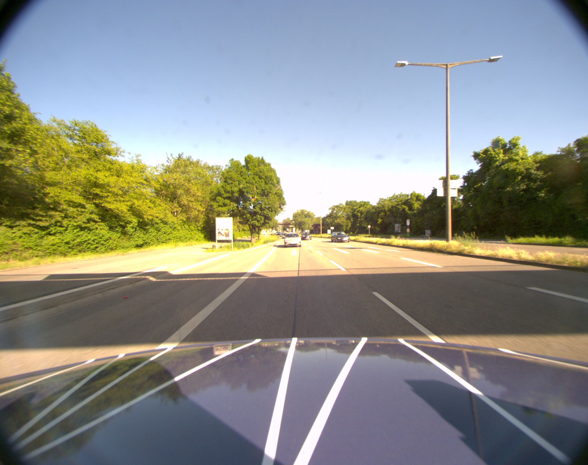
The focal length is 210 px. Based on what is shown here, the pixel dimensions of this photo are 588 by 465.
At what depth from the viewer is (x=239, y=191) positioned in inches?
1015

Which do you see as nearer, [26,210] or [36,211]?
[26,210]

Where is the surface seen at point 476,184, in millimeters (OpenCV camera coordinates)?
(27783, -7771, 31666)

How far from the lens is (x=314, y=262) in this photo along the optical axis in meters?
10.8

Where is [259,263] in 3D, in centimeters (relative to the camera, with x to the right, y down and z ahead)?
(-202, 161, 1161)

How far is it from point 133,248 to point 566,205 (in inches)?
1579

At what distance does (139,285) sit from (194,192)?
64.2 feet

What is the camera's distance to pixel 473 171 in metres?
32.3

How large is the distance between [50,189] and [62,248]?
639cm

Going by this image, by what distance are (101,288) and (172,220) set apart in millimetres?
17766

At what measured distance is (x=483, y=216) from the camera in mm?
28912

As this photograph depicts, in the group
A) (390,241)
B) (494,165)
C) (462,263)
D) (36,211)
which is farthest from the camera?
(494,165)

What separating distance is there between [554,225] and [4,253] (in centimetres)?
4344

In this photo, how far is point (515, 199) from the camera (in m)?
25.0

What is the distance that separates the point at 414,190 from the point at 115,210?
184ft

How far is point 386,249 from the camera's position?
1597cm

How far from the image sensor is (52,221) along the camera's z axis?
1097 cm

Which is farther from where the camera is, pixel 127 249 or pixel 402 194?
pixel 402 194

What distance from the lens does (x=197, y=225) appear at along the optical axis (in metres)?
29.0

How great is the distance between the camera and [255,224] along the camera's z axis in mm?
27329

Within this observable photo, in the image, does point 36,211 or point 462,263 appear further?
point 36,211

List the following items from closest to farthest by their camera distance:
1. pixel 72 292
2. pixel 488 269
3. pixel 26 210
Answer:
pixel 72 292
pixel 488 269
pixel 26 210

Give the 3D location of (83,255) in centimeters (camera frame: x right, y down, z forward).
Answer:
(-1285, 124, 1251)
